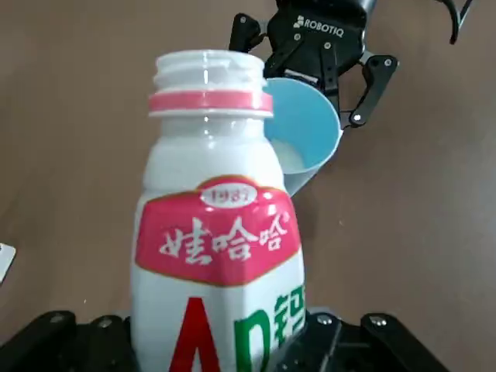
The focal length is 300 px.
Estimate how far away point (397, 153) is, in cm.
29.8
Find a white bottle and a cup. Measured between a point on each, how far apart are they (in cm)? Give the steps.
White bottle: pixel (218, 287), depth ~ 7.5 cm
Cup: pixel (304, 132), depth ~ 24.5 cm
Difference in the image plane ~ 8.9 cm
Depth difference = 24.5 - 7.5 = 17.0 cm
Straight-line distance = sqrt(difference in the image plane**2 + depth difference**2) = sqrt(8.9**2 + 17.0**2) = 19.2 cm
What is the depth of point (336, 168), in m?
0.286
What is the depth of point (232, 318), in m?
0.076
